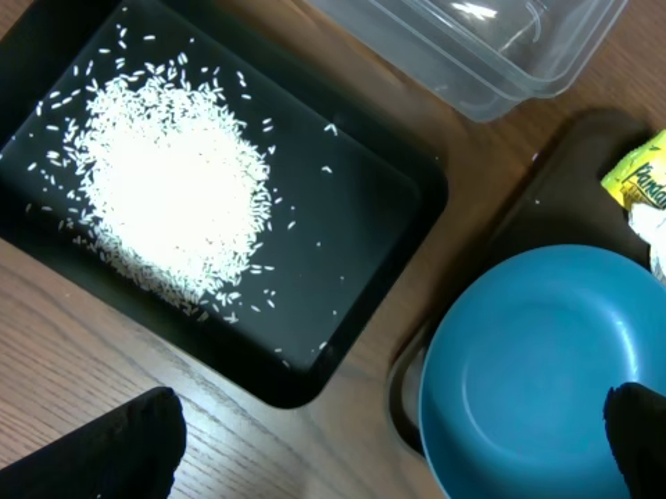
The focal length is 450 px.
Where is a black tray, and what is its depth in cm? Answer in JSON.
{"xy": [362, 209], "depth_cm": 32.5}
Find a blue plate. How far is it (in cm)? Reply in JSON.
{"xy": [565, 326], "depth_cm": 34.1}
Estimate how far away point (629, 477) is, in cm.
8.7
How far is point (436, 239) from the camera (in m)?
0.334
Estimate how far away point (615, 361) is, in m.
0.342
